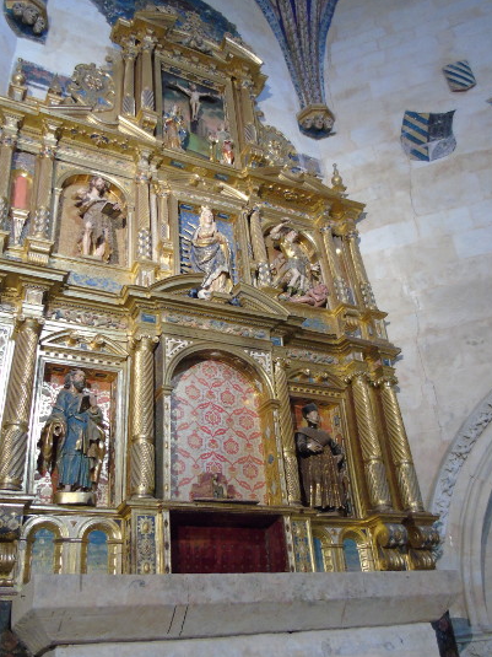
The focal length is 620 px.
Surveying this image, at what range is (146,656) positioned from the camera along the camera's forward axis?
2.32m

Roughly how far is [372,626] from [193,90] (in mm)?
9681

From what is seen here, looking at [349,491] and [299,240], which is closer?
[349,491]

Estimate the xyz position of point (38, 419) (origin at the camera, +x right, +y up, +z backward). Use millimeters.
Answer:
(-2113, -926, -6278)

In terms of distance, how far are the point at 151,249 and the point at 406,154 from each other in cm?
496

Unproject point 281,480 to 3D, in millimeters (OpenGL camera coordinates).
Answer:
(385, -1649, -6662)

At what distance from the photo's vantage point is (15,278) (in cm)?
657

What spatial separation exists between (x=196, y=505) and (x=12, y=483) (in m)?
1.71

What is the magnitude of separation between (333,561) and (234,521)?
124 centimetres

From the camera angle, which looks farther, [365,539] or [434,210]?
[434,210]

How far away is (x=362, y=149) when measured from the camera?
1088cm

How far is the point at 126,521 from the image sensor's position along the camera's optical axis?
5.86 m

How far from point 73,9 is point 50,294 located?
5.93 m

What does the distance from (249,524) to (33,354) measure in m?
2.88

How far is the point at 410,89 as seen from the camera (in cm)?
1112

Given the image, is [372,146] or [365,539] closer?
[365,539]

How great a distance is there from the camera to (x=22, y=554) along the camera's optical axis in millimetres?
5374

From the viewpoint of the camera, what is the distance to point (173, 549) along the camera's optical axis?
6.03 metres

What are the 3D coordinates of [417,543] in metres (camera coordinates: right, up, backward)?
(1.94, -2.42, -6.92)

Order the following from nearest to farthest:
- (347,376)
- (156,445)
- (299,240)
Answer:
(156,445) < (347,376) < (299,240)

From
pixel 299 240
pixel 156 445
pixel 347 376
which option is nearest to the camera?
pixel 156 445

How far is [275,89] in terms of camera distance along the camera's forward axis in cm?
1190

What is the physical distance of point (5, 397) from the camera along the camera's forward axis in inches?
237
